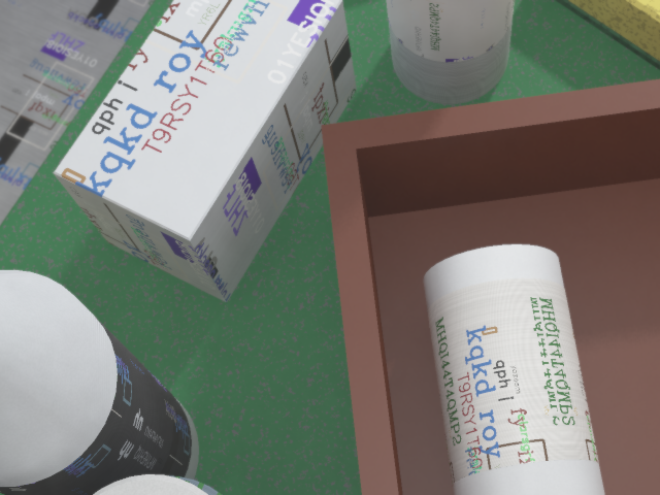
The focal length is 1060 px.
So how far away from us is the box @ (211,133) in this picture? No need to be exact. approx. 450 millimeters
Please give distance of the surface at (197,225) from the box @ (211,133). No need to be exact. approx. 42 millimeters
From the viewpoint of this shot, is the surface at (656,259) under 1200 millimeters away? yes
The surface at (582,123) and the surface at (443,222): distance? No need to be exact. approx. 91 millimeters
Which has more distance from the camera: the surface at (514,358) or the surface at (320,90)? the surface at (320,90)
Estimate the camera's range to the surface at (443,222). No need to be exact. approx. 506 millimeters
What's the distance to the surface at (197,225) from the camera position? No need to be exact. approx. 435 millimeters
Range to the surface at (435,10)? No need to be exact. approx. 459 millimeters
